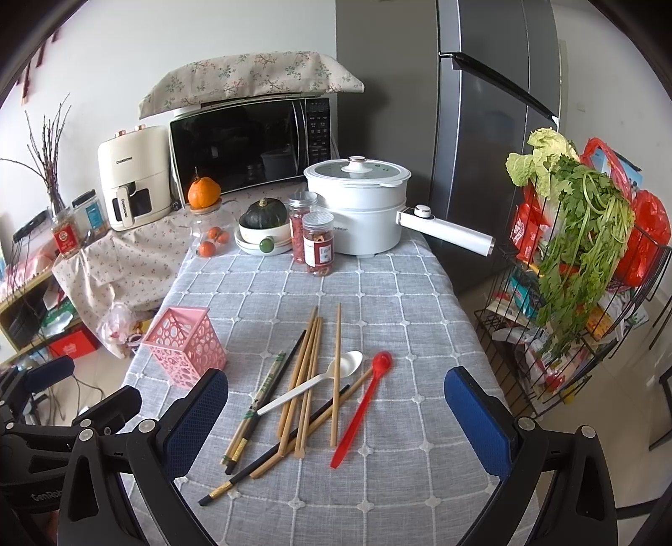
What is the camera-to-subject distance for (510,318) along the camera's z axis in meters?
0.46

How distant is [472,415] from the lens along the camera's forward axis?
78 millimetres

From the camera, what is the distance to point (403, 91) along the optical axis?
0.55m

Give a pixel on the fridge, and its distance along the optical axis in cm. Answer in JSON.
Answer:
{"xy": [496, 126], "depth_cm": 52.1}

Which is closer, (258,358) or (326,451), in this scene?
(326,451)

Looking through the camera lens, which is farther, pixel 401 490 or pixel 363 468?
pixel 363 468

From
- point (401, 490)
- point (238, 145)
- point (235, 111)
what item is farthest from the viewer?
point (238, 145)

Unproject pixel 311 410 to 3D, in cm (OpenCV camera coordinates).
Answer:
(-3.4, 14.4, 30.1)

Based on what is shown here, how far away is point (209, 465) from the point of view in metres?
0.23

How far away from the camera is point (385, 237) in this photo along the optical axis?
0.54 m

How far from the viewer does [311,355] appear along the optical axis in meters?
0.37

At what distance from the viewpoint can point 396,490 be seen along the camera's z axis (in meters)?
0.21

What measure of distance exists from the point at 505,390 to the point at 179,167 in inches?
37.37

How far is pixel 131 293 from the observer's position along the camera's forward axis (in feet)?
2.04

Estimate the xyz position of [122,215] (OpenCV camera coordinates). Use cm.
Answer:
(-57.6, -21.6, 49.0)

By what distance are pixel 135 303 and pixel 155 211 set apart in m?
0.28

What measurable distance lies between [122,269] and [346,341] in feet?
2.33

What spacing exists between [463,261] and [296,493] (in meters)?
0.82
